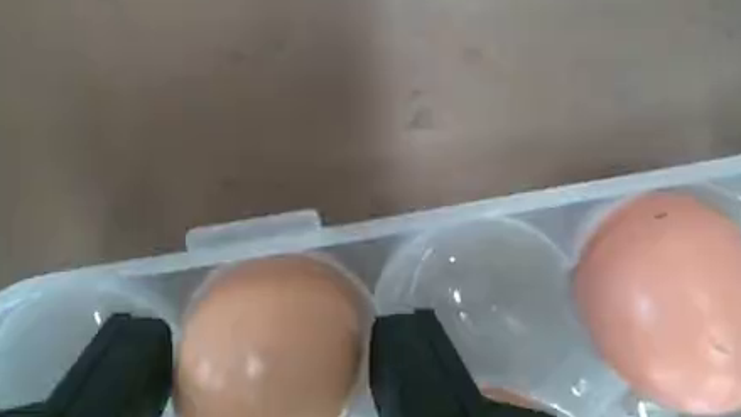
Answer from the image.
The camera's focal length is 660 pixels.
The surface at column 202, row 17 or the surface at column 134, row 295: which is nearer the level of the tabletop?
The surface at column 202, row 17
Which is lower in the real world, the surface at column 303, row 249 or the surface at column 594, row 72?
The surface at column 594, row 72
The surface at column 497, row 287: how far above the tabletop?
Roughly 1.8 cm
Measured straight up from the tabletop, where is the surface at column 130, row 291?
Roughly 2.6 cm
